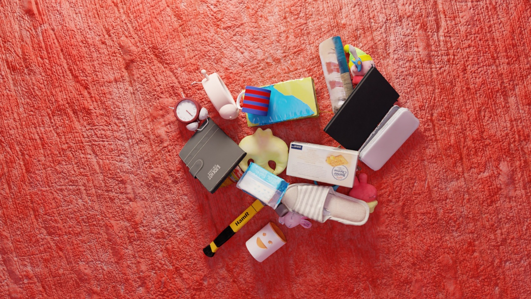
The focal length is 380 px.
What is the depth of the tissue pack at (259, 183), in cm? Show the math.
Endpoints: (243, 173), (282, 196)
Actual span ≈ 13.7 cm
Span in pixels = √((282 - 243)² + (196 - 173)²) = 45 px
Distance from the camera = focal length × actual span / span in pixels = 380 × 13.7 / 45 = 115.7 cm
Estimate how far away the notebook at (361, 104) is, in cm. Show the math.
Endpoints: (386, 79), (337, 141)
Actual span ≈ 23.8 cm
Span in pixels = √((386 - 337)² + (141 - 79)²) = 79 px
Distance from the camera = focal length × actual span / span in pixels = 380 × 23.8 / 79 = 114.5 cm
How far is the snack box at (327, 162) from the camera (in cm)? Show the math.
Endpoints: (288, 157), (356, 169)
Actual span ≈ 21.1 cm
Span in pixels = √((356 - 288)² + (169 - 157)²) = 69 px
Distance from the camera = focal length × actual span / span in pixels = 380 × 21.1 / 69 = 116.2 cm
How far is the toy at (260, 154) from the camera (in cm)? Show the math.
Endpoints: (238, 146), (287, 146)
Actual span ≈ 15.4 cm
Span in pixels = 287 - 238 = 49 px
Distance from the camera = focal length × actual span / span in pixels = 380 × 15.4 / 49 = 119.4 cm
